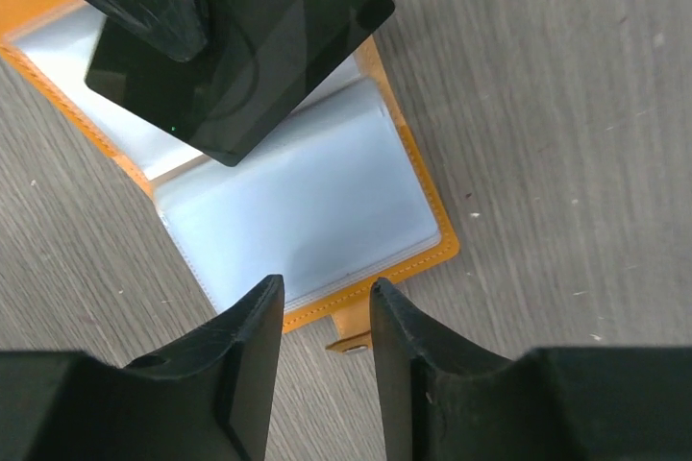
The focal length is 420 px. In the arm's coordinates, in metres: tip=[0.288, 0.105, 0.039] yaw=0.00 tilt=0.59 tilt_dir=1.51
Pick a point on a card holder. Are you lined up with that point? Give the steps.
Card holder: pixel (324, 215)
Spot straight below the gripper: (323, 271)
Offset right in the picture ~ 0.001 m
Offset up in the picture ~ 0.023 m
Picture right, in the arm's axes = (cos(yaw), sin(yaw)) = (cos(0.00), sin(0.00)) = (1.000, 0.000)
Picture up, in the arm's axes = (-sin(yaw), cos(yaw)) = (0.000, 1.000)
Move = offset right * picture right + offset up * picture up = 0.001 * (1.000, 0.000) + 0.023 * (0.000, 1.000) = (0.001, 0.023) m
New position = tip + move = (0.288, 0.105) + (0.001, 0.023) = (0.289, 0.128) m
Distance to move = sqrt(0.001**2 + 0.023**2) = 0.023 m
Lined up (within 0.02 m)? 0.023 >= 0.02, so no
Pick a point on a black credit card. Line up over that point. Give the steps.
Black credit card: pixel (216, 100)
Spot straight below the gripper: (323, 271)
Offset right in the picture ~ -0.030 m
Offset up in the picture ~ 0.063 m
Picture right, in the arm's axes = (cos(yaw), sin(yaw)) = (cos(0.00), sin(0.00)) = (1.000, 0.000)
Picture up, in the arm's axes = (-sin(yaw), cos(yaw)) = (0.000, 1.000)
Move = offset right * picture right + offset up * picture up = -0.030 * (1.000, 0.000) + 0.063 * (0.000, 1.000) = (-0.030, 0.063) m
New position = tip + move = (0.288, 0.105) + (-0.030, 0.063) = (0.258, 0.168) m
Distance to move = sqrt((-0.030)**2 + 0.063**2) = 0.070 m
Lined up already (within 0.02 m)? 0.070 >= 0.02, so no
